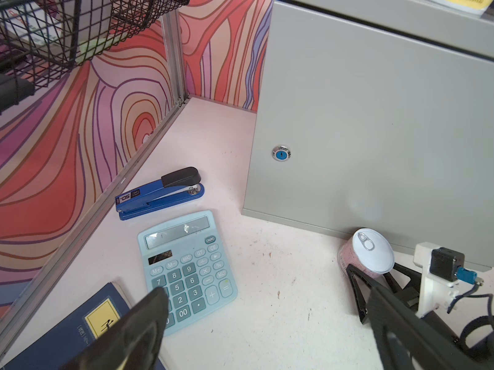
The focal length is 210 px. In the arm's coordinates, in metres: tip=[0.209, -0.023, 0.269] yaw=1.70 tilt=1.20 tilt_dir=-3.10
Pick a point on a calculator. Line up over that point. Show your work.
Calculator: pixel (187, 269)
Going straight down, the gripper lands at: (226, 353)
Error right in the image ≈ -0.072 m
Error up in the image ≈ 0.096 m
Image right, in the arm's axes = (cos(yaw), sin(yaw)) = (cos(1.70), sin(1.70)) = (-0.129, 0.992)
Image up, in the arm's axes = (-sin(yaw), cos(yaw)) = (-0.992, -0.129)
Move = error right · image right + error up · image up = -0.072 · (-0.129, 0.992) + 0.096 · (-0.992, -0.129) = (-0.086, -0.084) m
New position = tip + move = (0.209, -0.023) + (-0.086, -0.084) = (0.123, -0.107) m
Distance to move = √((-0.086)² + (-0.084)²) = 0.120 m
Lined up before moving (within 0.02 m)? 0.120 ≥ 0.02, so no
